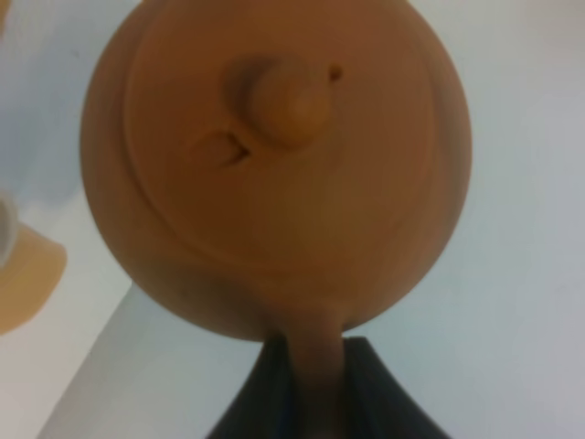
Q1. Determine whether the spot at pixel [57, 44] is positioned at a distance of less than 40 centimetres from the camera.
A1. Yes

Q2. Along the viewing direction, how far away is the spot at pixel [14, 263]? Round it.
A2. 27 centimetres

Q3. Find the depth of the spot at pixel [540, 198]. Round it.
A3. 43 centimetres

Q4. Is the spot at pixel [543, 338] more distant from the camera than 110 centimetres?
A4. No

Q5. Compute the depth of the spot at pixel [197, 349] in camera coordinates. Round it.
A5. 43 centimetres

